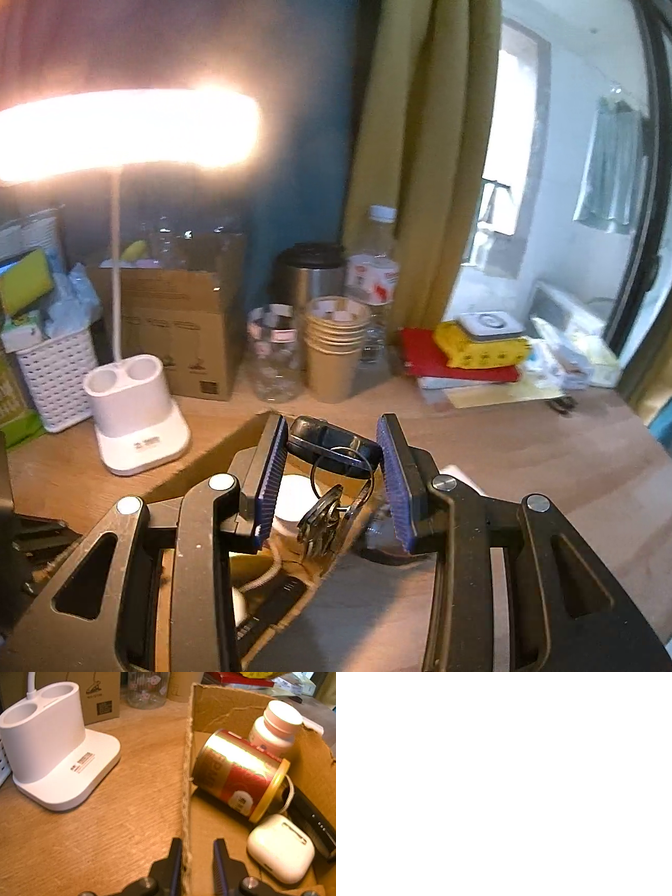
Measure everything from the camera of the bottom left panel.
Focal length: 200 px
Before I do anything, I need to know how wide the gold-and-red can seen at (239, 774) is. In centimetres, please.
6.2 centimetres
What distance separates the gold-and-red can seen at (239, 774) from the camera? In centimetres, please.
13.3 centimetres
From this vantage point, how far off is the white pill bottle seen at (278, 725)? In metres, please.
0.146 metres
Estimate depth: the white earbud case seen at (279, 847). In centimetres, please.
12.7 centimetres
